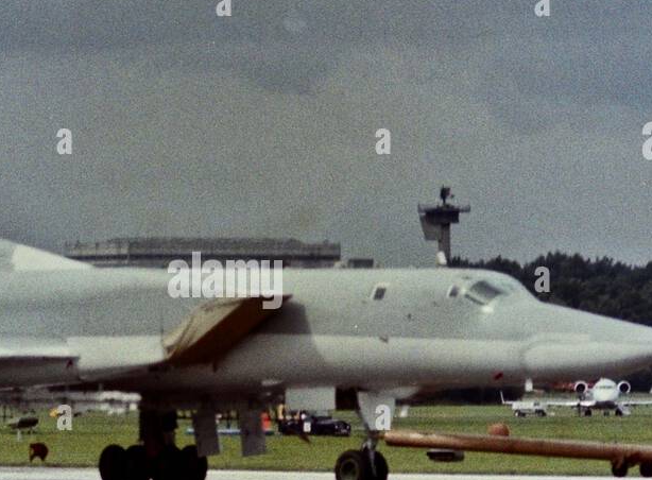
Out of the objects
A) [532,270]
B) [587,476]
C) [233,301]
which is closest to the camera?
[233,301]

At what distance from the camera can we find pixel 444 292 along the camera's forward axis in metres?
28.9

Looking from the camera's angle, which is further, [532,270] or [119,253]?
[532,270]

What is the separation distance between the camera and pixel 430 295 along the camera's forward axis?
95.1 ft

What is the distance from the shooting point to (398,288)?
2932cm

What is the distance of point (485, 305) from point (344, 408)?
3.21m

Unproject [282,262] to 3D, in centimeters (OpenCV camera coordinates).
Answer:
(-66, 35, 3141)

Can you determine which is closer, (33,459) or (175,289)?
(175,289)

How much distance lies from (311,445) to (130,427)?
514 cm

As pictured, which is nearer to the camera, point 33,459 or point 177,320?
point 177,320

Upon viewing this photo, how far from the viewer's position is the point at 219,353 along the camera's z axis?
30.2m

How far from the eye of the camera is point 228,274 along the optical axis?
30566mm

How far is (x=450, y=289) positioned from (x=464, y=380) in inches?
51.5

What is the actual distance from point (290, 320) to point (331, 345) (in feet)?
2.55

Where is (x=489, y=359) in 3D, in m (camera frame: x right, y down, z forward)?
(2.28, 1.67, 28.57)

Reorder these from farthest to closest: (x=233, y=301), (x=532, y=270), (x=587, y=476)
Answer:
(x=532, y=270), (x=587, y=476), (x=233, y=301)

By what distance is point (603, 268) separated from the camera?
60.5 m

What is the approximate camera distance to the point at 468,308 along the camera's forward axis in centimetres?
2878

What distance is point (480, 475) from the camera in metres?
34.7

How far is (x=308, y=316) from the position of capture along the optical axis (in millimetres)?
29847

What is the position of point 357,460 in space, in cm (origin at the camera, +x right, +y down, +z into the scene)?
(44, 308, 2843)

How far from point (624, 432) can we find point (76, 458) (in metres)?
20.7

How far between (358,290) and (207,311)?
222cm
